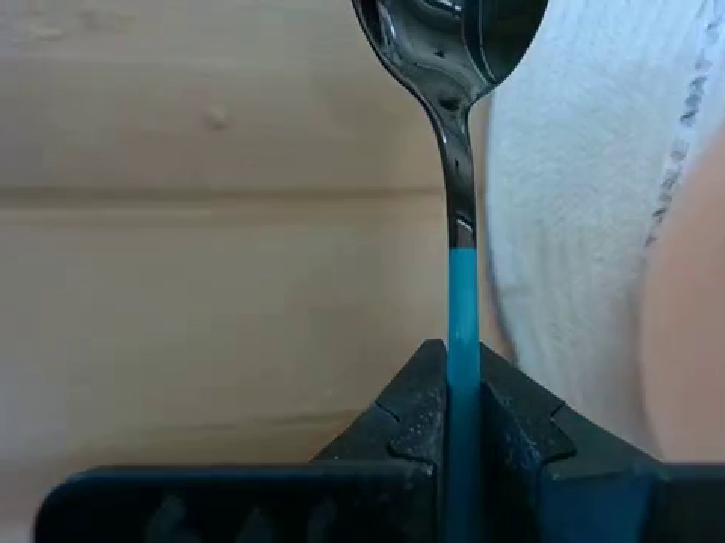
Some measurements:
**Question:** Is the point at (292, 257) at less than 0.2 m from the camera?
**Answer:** yep

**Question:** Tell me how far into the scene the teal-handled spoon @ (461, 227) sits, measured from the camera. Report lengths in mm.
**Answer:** approximately 92 mm

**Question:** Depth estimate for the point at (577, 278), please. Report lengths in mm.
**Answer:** approximately 126 mm

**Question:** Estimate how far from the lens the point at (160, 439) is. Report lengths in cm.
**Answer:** approximately 11.3 cm

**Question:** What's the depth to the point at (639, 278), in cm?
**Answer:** approximately 12.8 cm

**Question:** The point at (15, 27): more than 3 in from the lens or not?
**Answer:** yep

